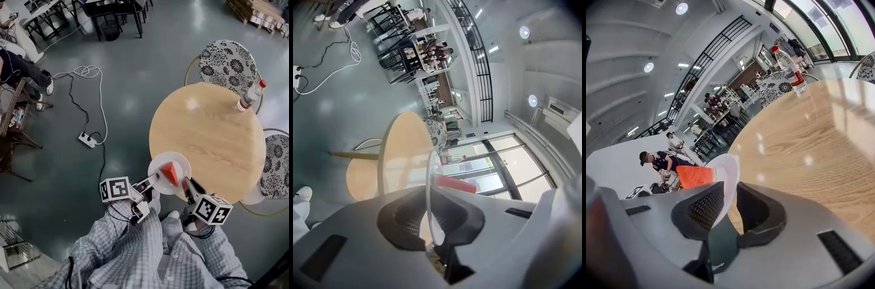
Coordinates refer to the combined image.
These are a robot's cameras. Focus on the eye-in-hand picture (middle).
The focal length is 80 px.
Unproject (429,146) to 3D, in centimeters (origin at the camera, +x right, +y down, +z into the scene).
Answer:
(-4.9, 1.2, 50.6)

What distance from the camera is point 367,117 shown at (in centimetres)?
77.3

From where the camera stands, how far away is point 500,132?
11.663 feet

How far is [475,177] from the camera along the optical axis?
2.718 meters

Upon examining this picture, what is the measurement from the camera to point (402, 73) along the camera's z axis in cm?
195.0

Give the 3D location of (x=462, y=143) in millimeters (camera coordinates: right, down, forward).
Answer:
(1165, -38, 3906)

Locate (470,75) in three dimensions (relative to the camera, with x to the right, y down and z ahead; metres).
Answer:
(1.518, -3.022, 3.057)

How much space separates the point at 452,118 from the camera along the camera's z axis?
15.989ft

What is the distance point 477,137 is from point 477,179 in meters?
1.893

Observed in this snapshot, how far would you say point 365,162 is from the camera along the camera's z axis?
43.3cm

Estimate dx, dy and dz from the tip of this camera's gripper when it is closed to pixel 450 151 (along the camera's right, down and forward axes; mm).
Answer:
(598, 251, 3861)

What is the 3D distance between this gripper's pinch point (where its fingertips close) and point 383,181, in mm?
87

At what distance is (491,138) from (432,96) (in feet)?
15.343

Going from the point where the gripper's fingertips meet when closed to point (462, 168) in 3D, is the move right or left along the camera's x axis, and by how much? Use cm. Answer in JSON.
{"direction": "right", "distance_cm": 96.7}

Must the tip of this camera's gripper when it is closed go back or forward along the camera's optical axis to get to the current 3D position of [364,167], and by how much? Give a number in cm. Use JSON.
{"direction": "forward", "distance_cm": 30.6}

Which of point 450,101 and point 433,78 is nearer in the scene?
point 433,78

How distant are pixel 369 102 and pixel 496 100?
5182mm

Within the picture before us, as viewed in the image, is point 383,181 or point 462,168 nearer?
point 383,181

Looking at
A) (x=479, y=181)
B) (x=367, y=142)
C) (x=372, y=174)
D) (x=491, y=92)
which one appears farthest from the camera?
(x=491, y=92)

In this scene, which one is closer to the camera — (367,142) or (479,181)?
(367,142)

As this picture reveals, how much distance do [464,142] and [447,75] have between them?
4.955 meters

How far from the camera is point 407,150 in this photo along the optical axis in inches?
9.21

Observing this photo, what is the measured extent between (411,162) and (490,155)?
3649 mm

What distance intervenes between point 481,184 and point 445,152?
202.0 centimetres

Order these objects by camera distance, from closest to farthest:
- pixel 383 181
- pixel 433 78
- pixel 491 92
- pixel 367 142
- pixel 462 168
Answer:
pixel 383 181 → pixel 367 142 → pixel 462 168 → pixel 491 92 → pixel 433 78

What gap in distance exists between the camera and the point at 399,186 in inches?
6.17

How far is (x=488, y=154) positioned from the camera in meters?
3.207
